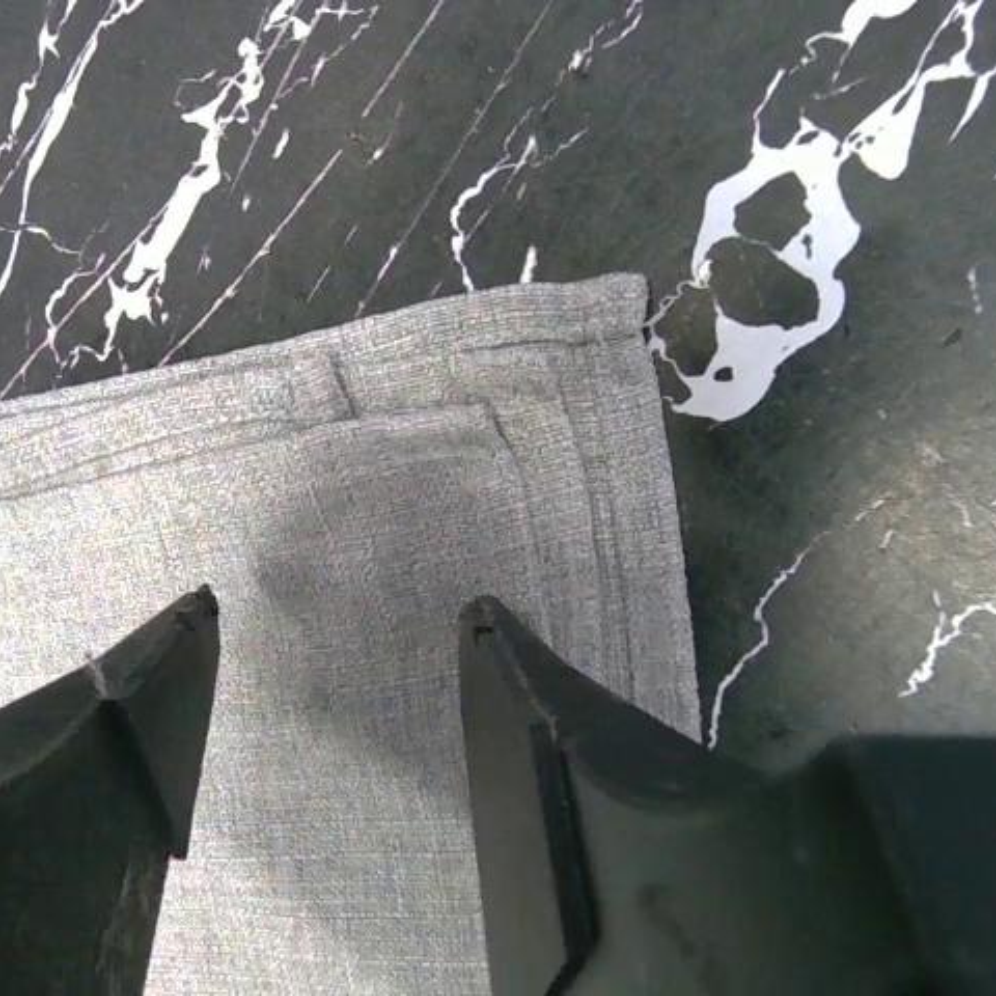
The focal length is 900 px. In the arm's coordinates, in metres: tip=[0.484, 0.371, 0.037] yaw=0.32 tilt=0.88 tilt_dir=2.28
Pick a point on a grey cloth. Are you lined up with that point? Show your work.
Grey cloth: at (368, 472)
Spot straight below the gripper: (366, 600)
Gap right in the image ≈ 0.001 m
Gap up in the image ≈ 0.023 m
Image right, in the arm's axes = (cos(yaw), sin(yaw)) = (cos(0.32), sin(0.32)) = (0.949, 0.315)
Image up, in the arm's axes = (-sin(yaw), cos(yaw)) = (-0.315, 0.949)
Move = gap right × image right + gap up × image up = 0.001 × (0.949, 0.315) + 0.023 × (-0.315, 0.949) = (-0.006, 0.022) m
Goal = tip + move = (0.484, 0.371) + (-0.006, 0.022) = (0.478, 0.393) m
Length of the move = √((-0.006)² + 0.022²) = 0.023 m
Lined up (within 0.02 m)? 0.023 ≥ 0.02, so no
